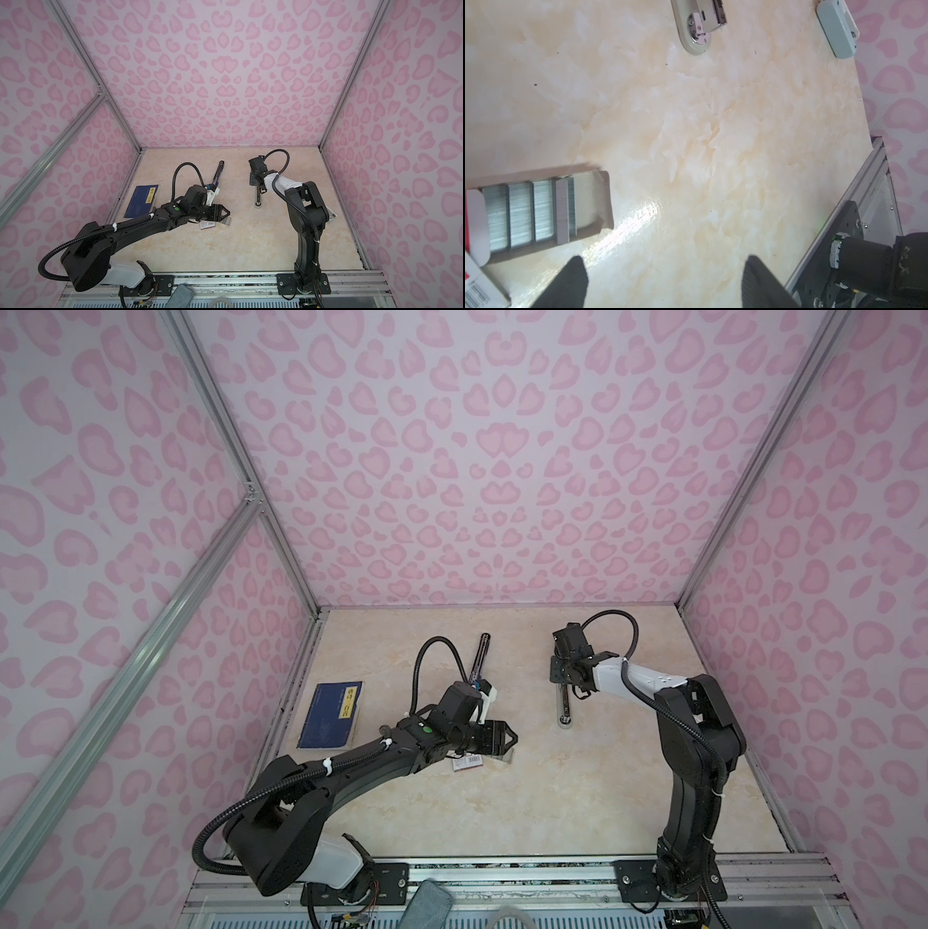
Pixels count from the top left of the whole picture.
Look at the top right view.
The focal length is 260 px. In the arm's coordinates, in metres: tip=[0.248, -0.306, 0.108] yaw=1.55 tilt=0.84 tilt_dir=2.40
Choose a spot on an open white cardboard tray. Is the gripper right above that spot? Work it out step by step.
Open white cardboard tray: at (588, 199)
Where the gripper would land: (573, 221)
Error right in the picture ≈ 0.011 m
Error up in the picture ≈ 0.011 m
Picture right, in the arm's axes = (cos(yaw), sin(yaw)) = (cos(1.55), sin(1.55)) = (0.021, 1.000)
Picture up, in the arm's axes = (-sin(yaw), cos(yaw)) = (-1.000, 0.021)
Move = error right * picture right + error up * picture up = 0.011 * (0.021, 1.000) + 0.011 * (-1.000, 0.021) = (-0.011, 0.011) m
New position = tip + move = (0.248, -0.306) + (-0.011, 0.011) = (0.237, -0.295) m
Length of the move = sqrt((-0.011)^2 + 0.011^2) = 0.016 m
Lined up (within 0.02 m)? 0.016 < 0.02, so yes
